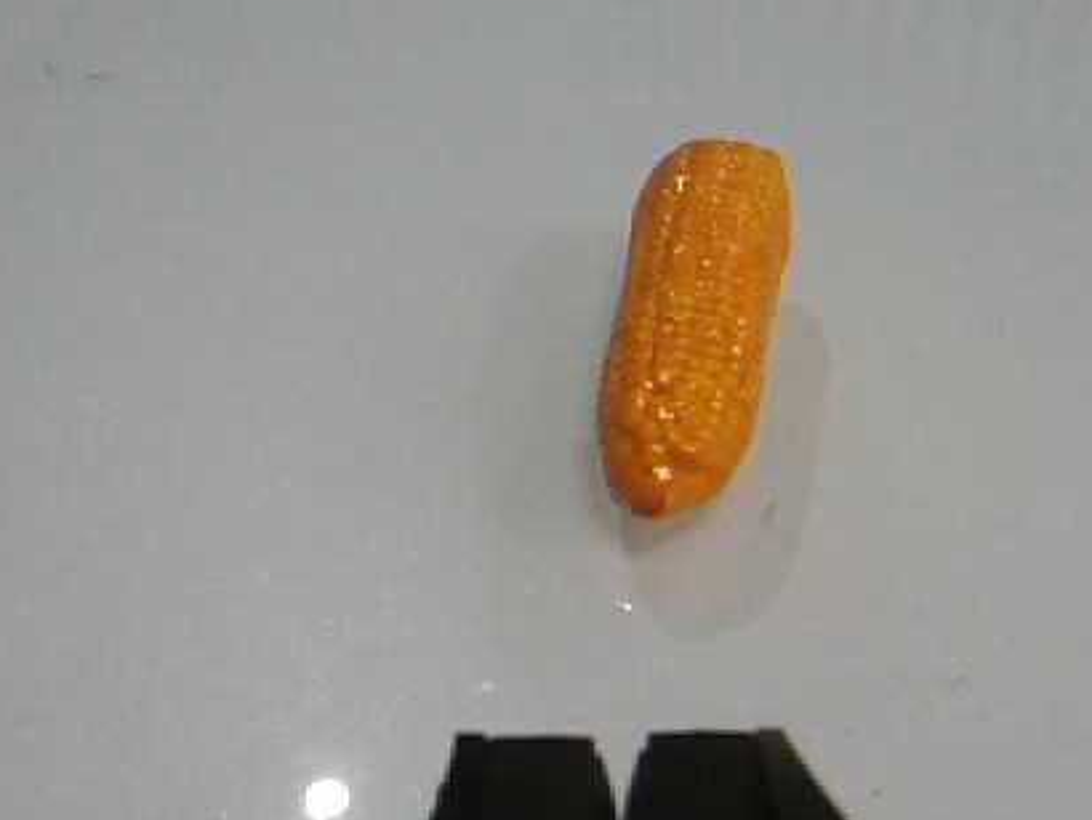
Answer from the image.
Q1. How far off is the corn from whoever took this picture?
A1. 0.330 metres

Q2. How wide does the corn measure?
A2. 0.036 metres

